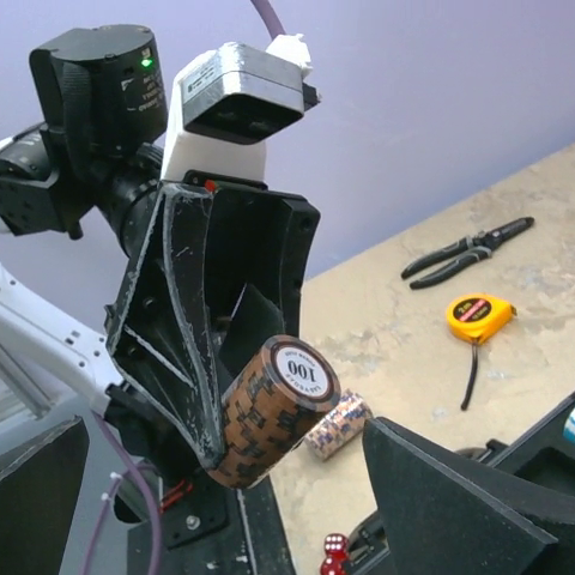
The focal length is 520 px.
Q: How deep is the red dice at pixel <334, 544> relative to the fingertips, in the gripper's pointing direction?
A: 3.8 inches
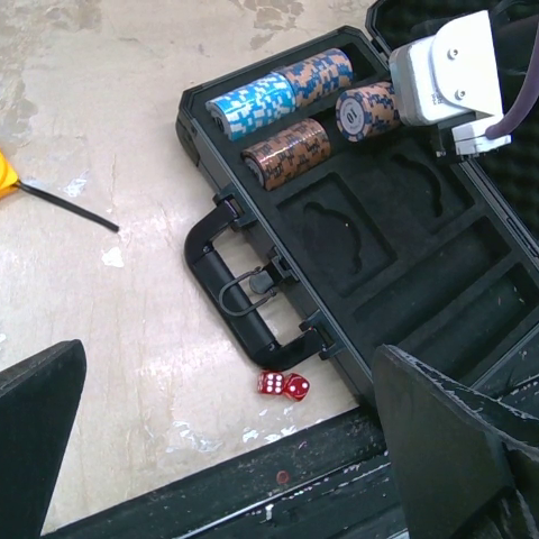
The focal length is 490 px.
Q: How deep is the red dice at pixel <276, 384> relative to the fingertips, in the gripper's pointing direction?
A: 4.2 inches
